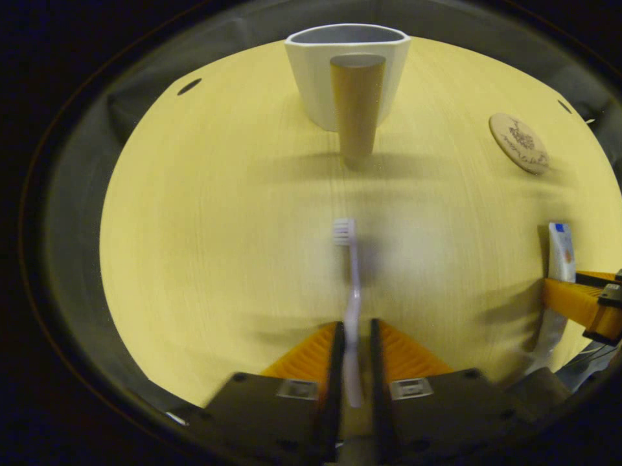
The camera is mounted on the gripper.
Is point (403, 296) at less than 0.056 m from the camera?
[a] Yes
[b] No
[b] No

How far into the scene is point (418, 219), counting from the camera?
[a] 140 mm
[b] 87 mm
[a] 140 mm

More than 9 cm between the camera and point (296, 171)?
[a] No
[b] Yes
[b] Yes

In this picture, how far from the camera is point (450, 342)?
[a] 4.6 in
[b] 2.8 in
[a] 4.6 in

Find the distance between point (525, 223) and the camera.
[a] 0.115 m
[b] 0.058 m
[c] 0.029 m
[a] 0.115 m

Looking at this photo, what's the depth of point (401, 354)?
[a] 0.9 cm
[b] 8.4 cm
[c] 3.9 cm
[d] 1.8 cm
[b] 8.4 cm

